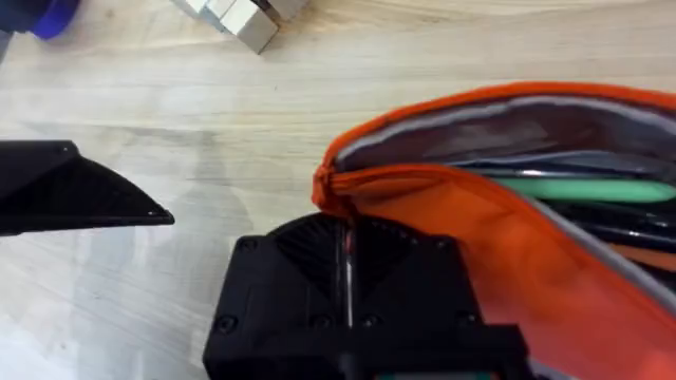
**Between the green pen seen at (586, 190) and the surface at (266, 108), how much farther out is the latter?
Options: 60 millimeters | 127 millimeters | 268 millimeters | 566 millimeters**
127 millimeters

